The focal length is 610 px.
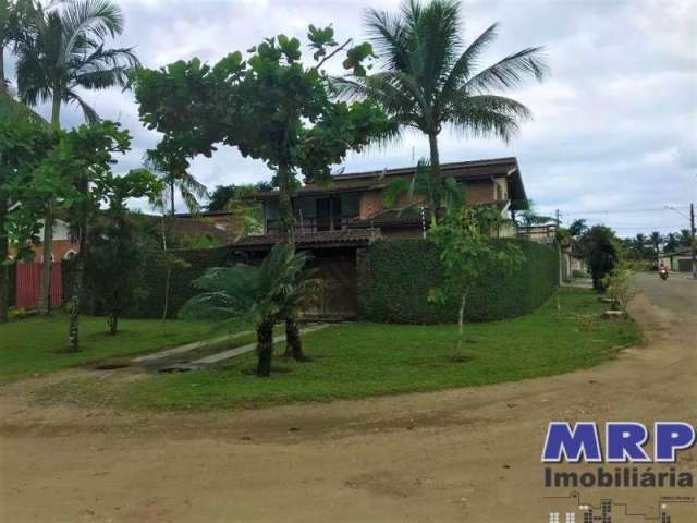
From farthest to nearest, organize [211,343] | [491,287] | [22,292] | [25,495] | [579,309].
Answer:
1. [22,292]
2. [579,309]
3. [491,287]
4. [211,343]
5. [25,495]

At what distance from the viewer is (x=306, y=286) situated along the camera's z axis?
31.8 ft

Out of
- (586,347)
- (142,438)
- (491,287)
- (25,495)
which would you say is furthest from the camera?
(491,287)

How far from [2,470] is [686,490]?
5.76 meters

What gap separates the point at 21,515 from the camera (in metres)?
4.37

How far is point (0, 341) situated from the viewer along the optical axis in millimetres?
15133

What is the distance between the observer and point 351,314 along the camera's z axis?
1833 cm

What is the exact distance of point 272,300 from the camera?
901cm

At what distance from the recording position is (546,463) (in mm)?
5109

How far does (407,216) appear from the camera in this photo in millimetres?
24734

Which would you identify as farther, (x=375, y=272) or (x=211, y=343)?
(x=375, y=272)

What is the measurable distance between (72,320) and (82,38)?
1280cm

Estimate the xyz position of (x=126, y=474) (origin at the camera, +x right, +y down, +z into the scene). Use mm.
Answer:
(-1904, 1829, 5227)

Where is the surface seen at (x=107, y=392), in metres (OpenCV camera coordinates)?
(-3.44, 1.87, 8.67)

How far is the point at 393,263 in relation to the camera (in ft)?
55.7

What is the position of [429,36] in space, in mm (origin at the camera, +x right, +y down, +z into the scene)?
(2415, -6694, 18109)

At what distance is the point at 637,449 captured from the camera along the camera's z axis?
215 inches

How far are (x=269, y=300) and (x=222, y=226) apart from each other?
33378mm

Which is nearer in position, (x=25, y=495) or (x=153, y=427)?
(x=25, y=495)

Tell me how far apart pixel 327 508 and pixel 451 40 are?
1662 cm

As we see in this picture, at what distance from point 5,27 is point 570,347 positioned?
20008 mm

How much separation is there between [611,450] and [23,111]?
17276mm
